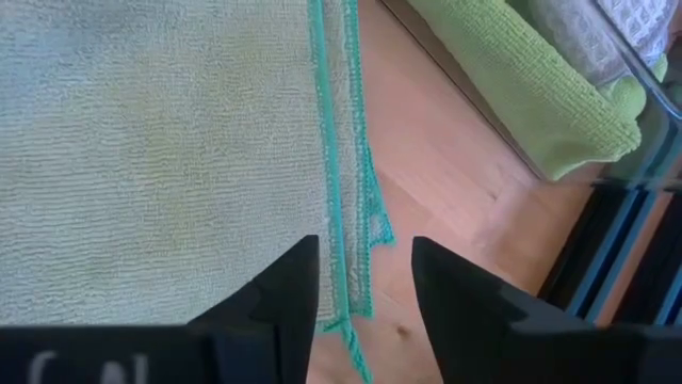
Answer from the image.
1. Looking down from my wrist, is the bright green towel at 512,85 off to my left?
Nope
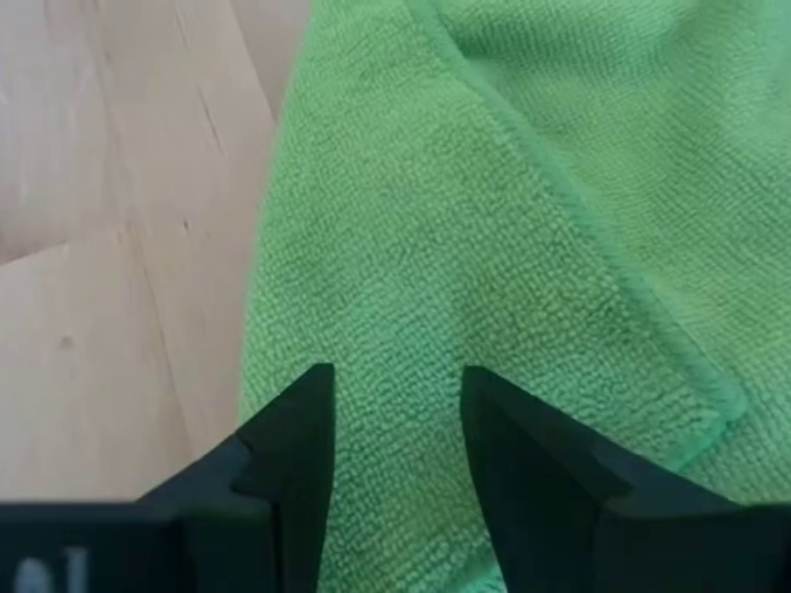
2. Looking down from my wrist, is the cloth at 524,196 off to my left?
Nope
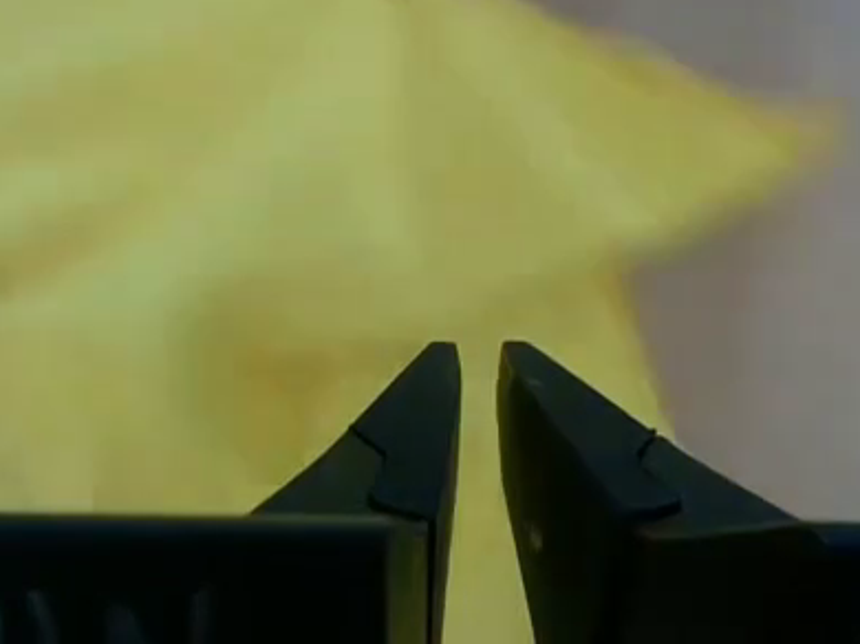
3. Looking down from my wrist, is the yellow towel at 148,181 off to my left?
Yep
